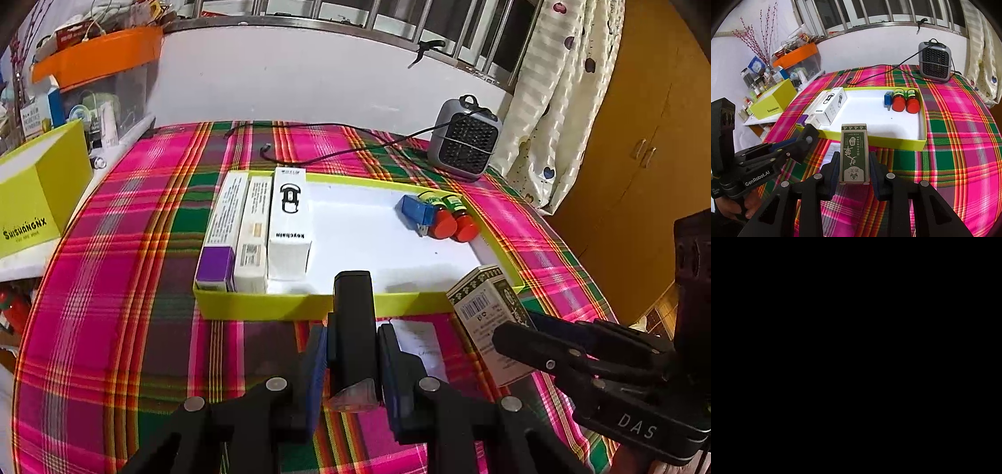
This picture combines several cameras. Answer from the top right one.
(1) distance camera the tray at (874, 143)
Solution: 18.9 centimeters.
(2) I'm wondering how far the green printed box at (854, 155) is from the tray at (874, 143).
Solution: Approximately 8.2 centimeters.
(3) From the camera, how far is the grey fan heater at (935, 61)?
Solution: 24.8 centimeters.
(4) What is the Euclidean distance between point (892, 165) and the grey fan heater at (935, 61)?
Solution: Close to 34.1 centimeters.
